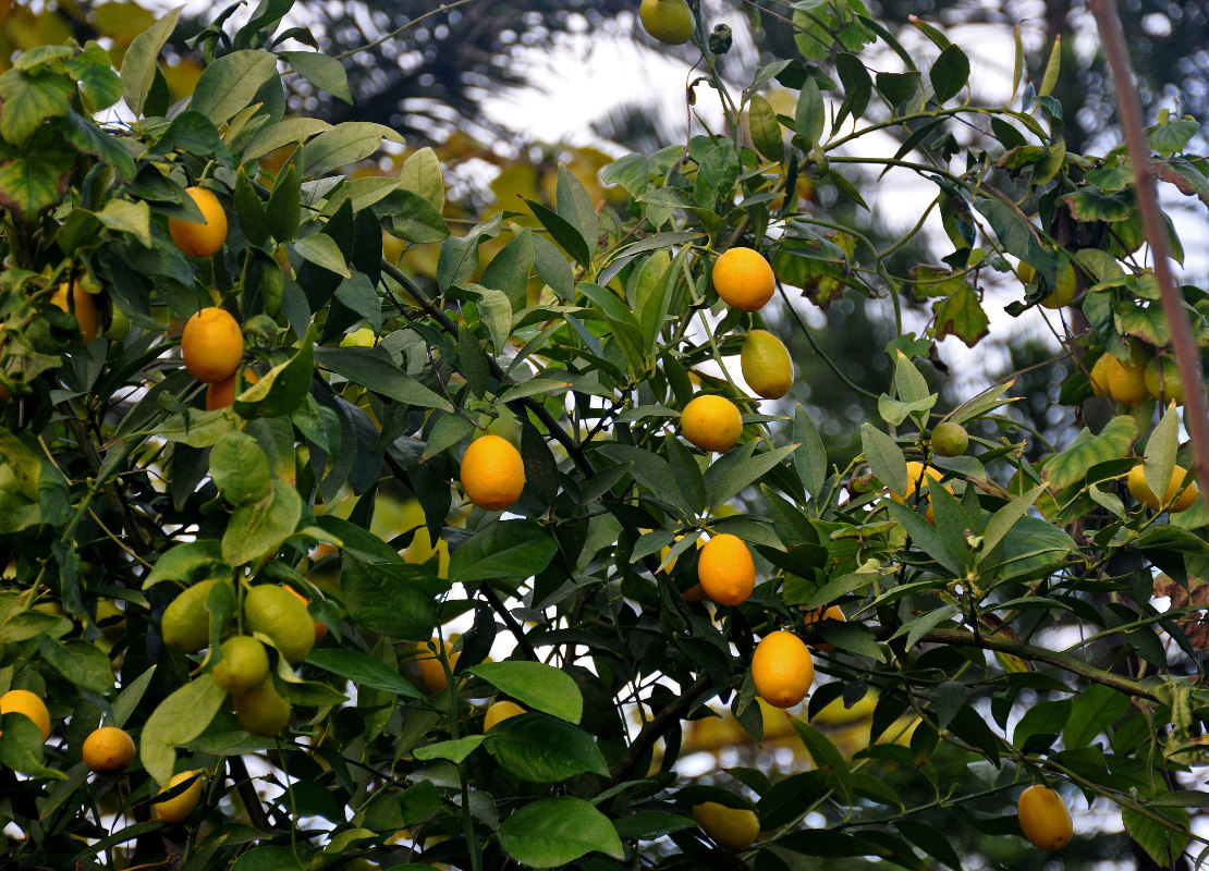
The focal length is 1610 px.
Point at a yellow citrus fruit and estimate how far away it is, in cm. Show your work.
Location: (279, 620)
Edges: (252, 588), (308, 652)
Span in the image = √((308 - 252)² + (652 - 588)²) = 85 px
Real span ≈ 3.7 cm
Depth = focal length × real span / span in the image = 1610 × 3.7 / 85 = 70.1 cm
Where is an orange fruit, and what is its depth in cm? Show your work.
Location: (1171, 493)
Edges: (1125, 483), (1196, 495)
Span in the image = √((1196 - 1125)² + (495 - 483)²) = 72 px
Real span ≈ 4.2 cm
Depth = focal length × real span / span in the image = 1610 × 4.2 / 72 = 93.9 cm
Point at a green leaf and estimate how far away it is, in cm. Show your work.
Location: (558, 833)
Edges: (498, 834), (615, 831)
Span in the image = √((615 - 498)² + (834 - 831)²) = 117 px
Real span ≈ 5.9 cm
Depth = focal length × real span / span in the image = 1610 × 5.9 / 117 = 81.2 cm
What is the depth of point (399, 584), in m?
0.83
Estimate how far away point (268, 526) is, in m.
0.70
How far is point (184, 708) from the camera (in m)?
0.69
